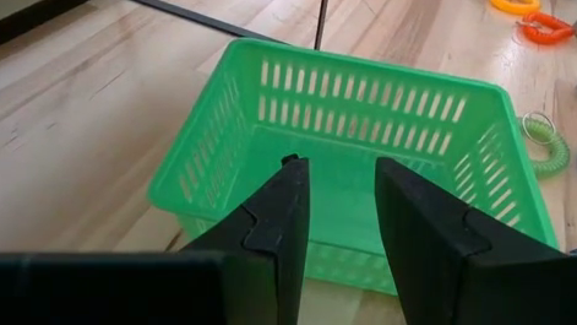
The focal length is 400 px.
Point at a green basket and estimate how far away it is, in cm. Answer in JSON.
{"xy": [341, 130], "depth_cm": 24.6}
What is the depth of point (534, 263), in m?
0.043
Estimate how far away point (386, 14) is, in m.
0.386
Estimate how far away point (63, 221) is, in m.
0.197
